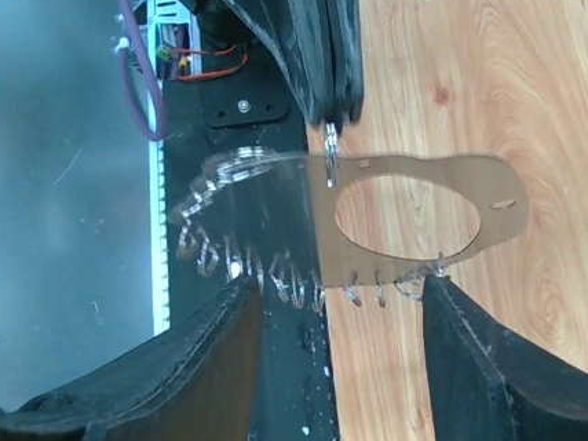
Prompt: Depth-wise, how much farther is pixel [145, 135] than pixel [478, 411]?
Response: That's about 0.422 meters.

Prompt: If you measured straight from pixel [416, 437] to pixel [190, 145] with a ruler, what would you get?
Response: Around 0.289 meters, point to point.

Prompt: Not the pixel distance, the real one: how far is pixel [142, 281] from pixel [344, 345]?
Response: 0.165 meters or so.

